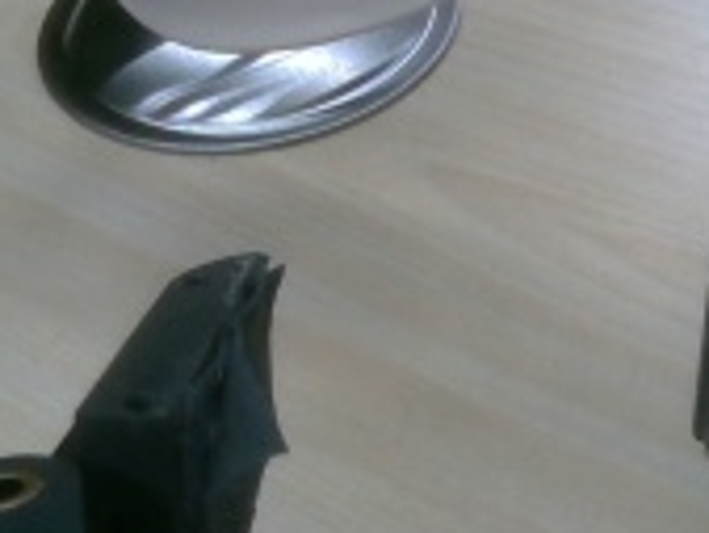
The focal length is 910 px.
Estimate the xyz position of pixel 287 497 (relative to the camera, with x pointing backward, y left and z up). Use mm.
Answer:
(-211, 15, -53)

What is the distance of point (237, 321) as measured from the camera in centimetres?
8.8

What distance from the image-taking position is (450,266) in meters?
0.249

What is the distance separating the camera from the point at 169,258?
26.1 cm

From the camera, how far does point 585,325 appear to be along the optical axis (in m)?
0.232

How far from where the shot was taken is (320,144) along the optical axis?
285 mm

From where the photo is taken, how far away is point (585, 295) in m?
0.238

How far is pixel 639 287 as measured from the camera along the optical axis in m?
0.238

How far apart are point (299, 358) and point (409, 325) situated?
3.0 centimetres

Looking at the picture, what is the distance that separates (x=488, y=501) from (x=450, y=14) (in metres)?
0.176

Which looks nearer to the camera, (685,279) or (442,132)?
(685,279)

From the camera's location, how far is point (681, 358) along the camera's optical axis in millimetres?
223

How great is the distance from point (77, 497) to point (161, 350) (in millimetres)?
18

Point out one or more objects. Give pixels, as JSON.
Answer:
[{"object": "metal bowl", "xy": [241, 73]}]

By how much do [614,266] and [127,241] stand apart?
138 millimetres

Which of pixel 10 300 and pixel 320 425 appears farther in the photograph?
pixel 10 300

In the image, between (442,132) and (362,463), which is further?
(442,132)

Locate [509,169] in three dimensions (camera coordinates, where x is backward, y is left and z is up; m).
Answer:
(-0.270, -0.047, 0.029)
